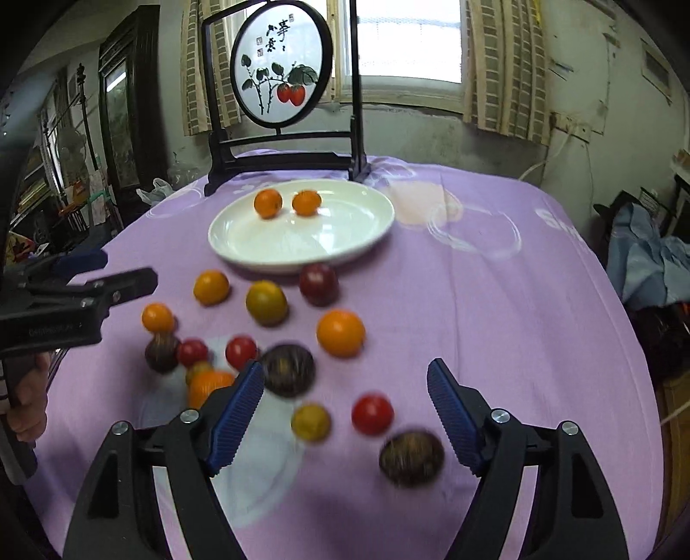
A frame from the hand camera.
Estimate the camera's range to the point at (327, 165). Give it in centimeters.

around 49.3 cm

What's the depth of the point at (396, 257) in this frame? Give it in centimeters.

around 31.2 cm

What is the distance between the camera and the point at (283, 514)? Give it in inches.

around 4.8 in

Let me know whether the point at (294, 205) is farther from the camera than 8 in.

yep

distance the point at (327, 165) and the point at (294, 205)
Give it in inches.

around 6.8 in

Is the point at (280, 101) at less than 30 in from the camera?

yep

